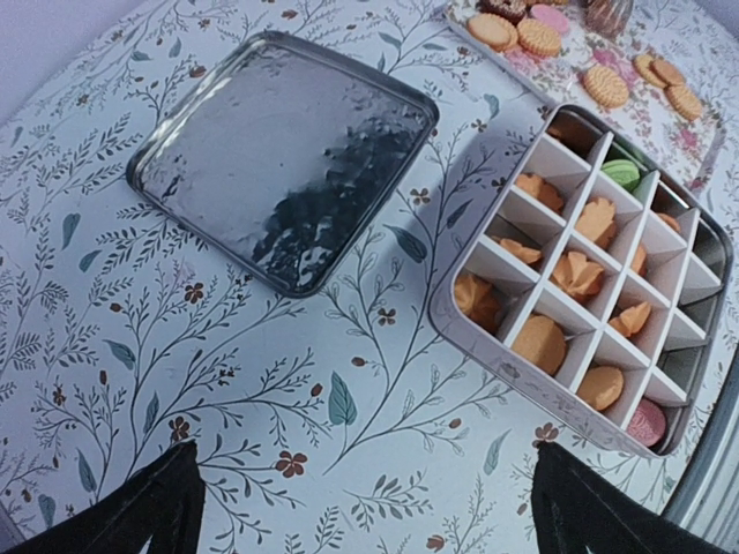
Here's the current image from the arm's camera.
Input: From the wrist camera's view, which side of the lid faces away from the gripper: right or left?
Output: Left
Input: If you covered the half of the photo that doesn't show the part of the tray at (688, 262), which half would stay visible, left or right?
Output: Right
